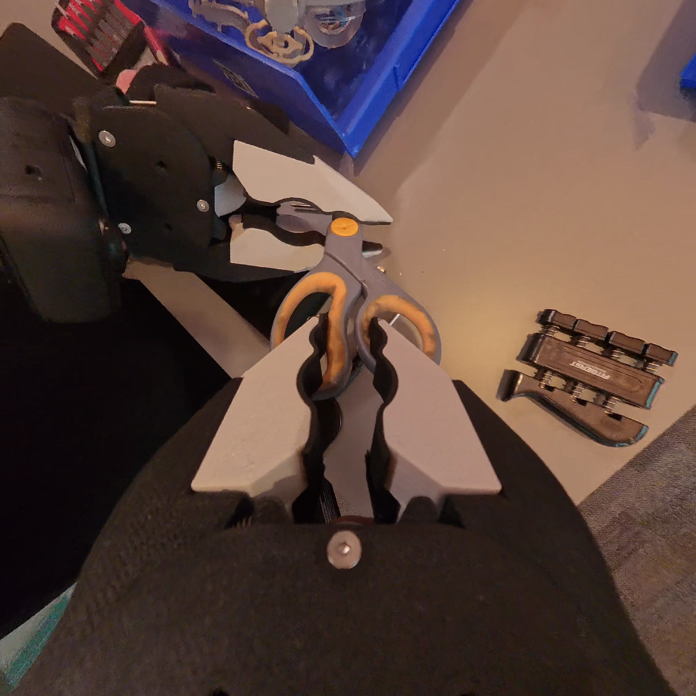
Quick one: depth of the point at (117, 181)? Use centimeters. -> Close to 14.1 cm.
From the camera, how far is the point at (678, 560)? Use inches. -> Depth: 37.2 in.
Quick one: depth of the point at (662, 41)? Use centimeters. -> Roughly 20.8 cm.
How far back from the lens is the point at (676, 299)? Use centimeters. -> It's about 20.5 cm away.
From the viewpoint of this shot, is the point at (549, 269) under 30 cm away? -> Yes
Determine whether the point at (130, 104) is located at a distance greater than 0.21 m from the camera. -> No
